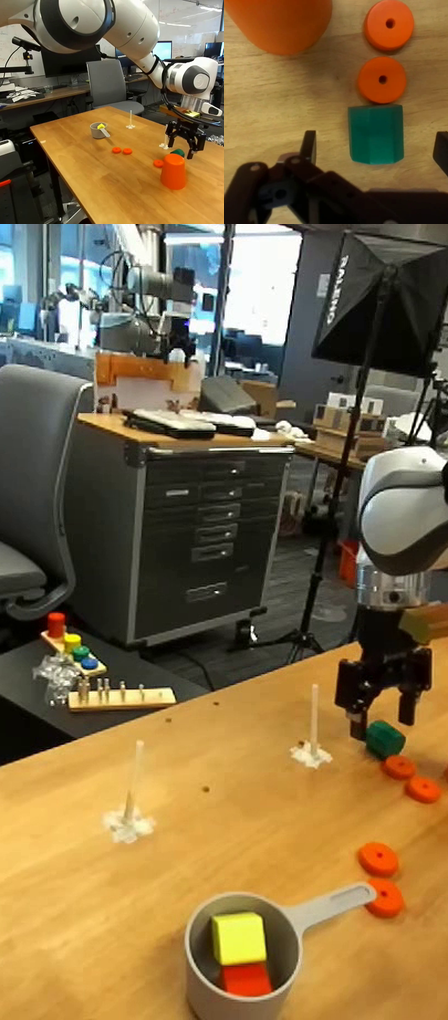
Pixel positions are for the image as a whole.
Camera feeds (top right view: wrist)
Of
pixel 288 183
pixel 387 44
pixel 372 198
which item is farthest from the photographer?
pixel 387 44

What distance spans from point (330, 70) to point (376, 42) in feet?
0.135

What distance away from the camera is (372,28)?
0.171 metres

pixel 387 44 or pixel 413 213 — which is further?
pixel 387 44

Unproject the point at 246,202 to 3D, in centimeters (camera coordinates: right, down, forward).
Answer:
(-3.4, 3.5, 8.6)

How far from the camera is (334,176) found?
0.315 feet

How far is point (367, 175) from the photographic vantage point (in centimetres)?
18.9

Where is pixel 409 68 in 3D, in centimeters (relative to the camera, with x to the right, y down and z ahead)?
(5.9, -3.5, 18.4)

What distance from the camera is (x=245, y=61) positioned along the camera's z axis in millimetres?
178

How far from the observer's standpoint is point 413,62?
184mm

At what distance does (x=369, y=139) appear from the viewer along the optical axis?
0.151 m

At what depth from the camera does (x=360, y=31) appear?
180 mm

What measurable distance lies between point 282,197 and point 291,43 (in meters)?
0.099

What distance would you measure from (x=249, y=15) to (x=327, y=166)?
0.406ft

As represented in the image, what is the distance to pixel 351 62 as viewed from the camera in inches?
7.14

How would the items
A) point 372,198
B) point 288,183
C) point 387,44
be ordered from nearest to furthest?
1. point 372,198
2. point 288,183
3. point 387,44

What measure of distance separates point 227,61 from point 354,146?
0.117 meters

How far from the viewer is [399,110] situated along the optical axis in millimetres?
156

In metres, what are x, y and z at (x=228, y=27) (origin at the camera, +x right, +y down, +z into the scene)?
(-0.083, -0.065, 0.175)

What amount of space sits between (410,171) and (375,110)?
0.075 m

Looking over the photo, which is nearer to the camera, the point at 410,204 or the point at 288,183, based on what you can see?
the point at 410,204

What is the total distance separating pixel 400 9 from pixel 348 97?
75 millimetres

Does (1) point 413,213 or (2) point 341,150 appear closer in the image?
(1) point 413,213
